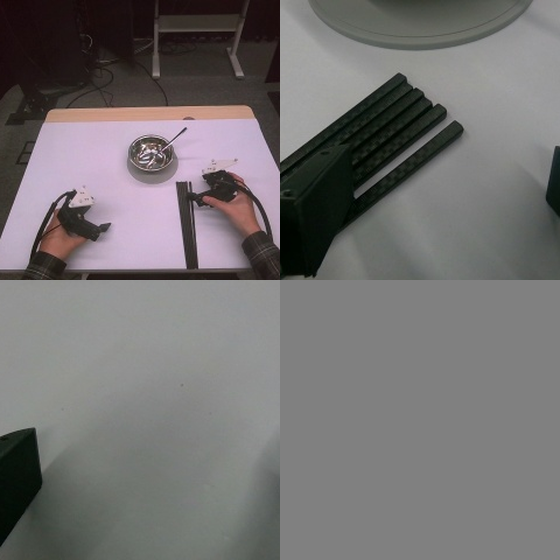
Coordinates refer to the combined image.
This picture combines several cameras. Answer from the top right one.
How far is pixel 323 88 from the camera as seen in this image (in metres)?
0.134

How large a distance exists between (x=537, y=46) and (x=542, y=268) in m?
0.113

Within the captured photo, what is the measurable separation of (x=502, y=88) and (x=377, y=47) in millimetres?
73

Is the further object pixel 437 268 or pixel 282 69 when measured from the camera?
pixel 282 69

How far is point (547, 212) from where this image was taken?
10.0 cm

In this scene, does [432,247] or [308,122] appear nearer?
[432,247]

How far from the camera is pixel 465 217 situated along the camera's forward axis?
0.101 metres

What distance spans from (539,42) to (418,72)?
7.2cm

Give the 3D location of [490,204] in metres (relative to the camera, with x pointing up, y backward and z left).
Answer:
(-0.026, -0.103, -0.029)

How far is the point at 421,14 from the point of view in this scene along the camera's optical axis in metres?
0.149

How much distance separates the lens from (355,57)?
0.467 feet

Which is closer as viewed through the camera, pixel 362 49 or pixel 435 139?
pixel 435 139

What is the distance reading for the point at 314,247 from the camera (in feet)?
0.214

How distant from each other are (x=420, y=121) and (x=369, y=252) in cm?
5.8

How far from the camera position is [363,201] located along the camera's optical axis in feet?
0.339

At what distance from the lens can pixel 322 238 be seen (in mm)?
69

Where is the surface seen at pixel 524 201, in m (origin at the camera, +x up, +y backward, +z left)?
(-0.025, -0.103, -0.043)
